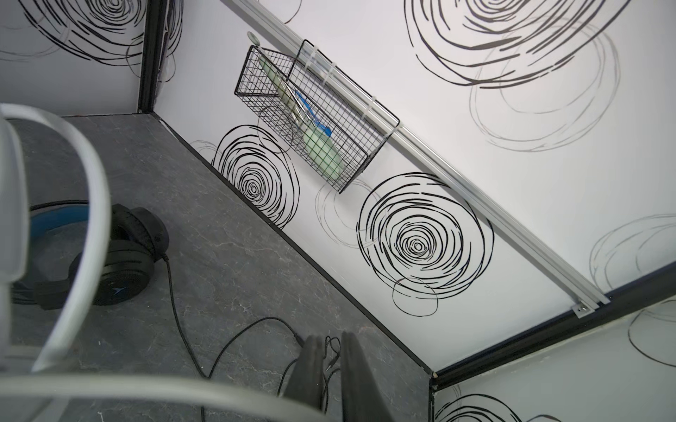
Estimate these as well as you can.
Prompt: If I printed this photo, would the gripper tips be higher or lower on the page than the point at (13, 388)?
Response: higher

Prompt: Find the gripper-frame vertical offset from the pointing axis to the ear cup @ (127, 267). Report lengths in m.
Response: 0.146 m down

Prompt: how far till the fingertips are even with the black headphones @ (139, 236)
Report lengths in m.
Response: 0.277 m

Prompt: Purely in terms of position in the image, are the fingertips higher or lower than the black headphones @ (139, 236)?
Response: lower

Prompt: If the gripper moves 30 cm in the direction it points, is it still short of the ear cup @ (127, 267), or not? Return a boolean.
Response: false

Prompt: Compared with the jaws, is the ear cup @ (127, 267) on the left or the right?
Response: left

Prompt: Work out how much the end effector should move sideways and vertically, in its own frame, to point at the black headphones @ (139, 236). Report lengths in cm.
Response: 31.7 cm left, 12.9 cm down

